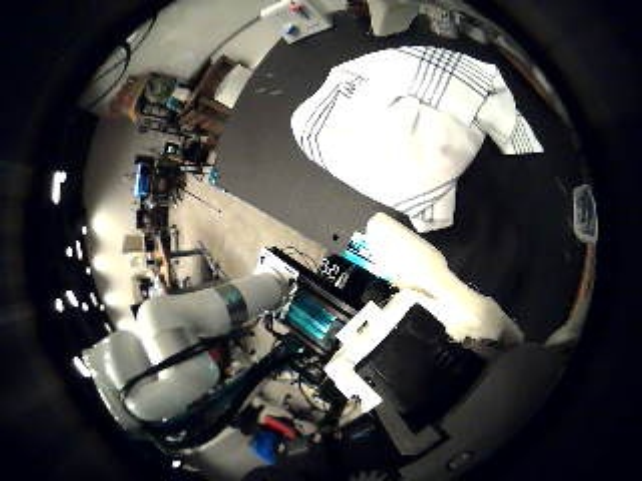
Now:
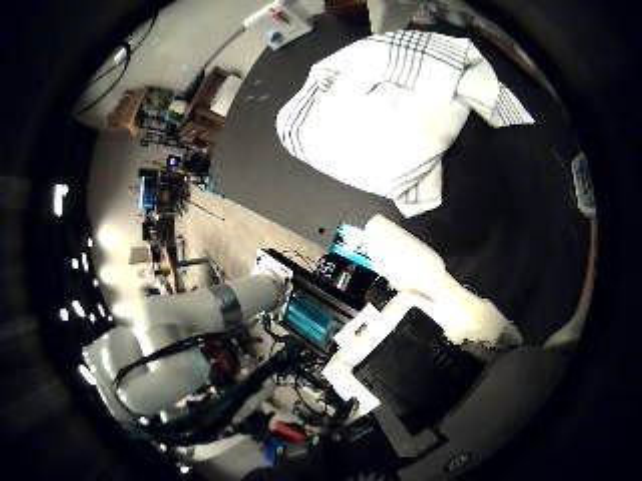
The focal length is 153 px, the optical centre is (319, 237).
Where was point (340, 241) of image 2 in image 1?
[350, 247]
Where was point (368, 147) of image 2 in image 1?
[388, 161]
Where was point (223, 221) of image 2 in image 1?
[220, 213]
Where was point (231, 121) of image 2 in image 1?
[240, 114]
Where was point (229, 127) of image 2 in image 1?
[238, 121]
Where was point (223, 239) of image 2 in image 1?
[219, 231]
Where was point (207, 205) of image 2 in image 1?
[203, 195]
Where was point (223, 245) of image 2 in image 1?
[219, 237]
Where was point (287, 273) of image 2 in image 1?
[293, 274]
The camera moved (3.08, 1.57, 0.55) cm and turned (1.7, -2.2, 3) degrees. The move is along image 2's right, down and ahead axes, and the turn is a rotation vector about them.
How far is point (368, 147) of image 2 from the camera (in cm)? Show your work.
In image 1: (388, 161)
Lens distortion: too large to triangulate
Estimated depth ≈ 17.7 cm
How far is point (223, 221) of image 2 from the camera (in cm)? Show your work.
In image 1: (220, 213)
Lens distortion: too large to triangulate
Estimated depth ≈ 185.3 cm
